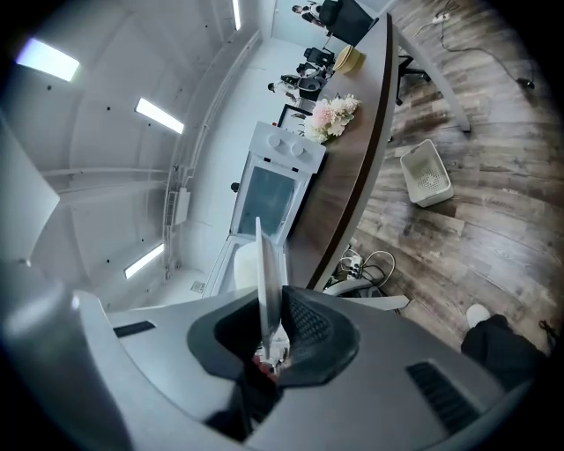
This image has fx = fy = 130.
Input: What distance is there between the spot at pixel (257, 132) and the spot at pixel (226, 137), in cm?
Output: 357.9 cm.
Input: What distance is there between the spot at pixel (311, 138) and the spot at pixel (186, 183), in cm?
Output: 380.2 cm.
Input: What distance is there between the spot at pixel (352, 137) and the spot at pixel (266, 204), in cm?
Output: 37.5 cm.
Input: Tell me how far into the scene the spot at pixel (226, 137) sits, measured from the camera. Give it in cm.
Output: 303.3 cm.
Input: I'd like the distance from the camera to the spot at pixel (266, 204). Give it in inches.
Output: 20.9 in.
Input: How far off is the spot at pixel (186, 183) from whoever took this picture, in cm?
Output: 305.5 cm.
